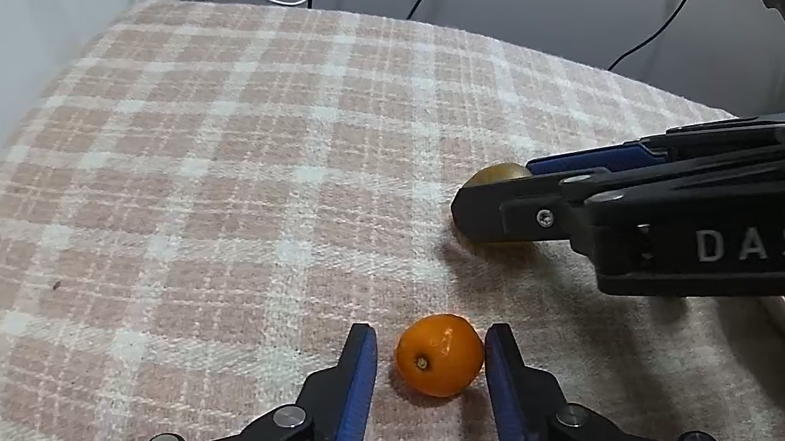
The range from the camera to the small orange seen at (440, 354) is 11 centimeters.
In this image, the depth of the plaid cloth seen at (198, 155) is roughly 15 centimeters.
